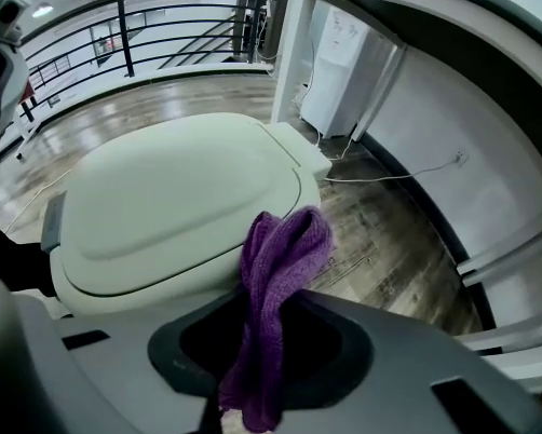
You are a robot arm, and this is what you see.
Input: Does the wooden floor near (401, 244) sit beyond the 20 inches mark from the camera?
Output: Yes.
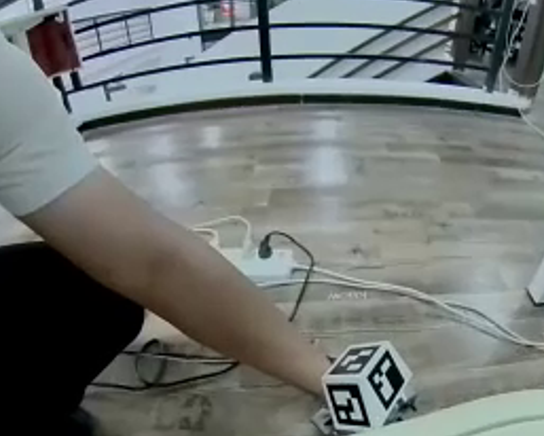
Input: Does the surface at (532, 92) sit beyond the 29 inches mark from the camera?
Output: Yes.
